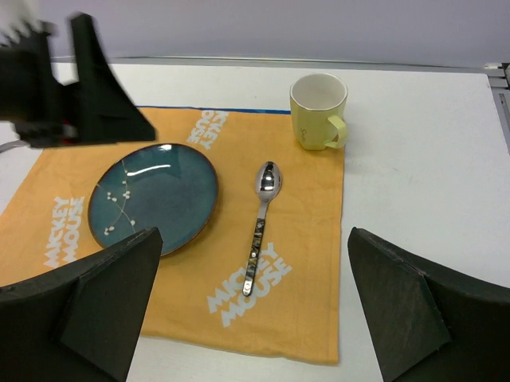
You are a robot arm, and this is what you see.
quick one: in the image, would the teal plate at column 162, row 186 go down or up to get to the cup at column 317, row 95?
up
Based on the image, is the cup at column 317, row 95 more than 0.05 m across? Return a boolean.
true
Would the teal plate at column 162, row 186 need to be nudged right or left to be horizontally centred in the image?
right
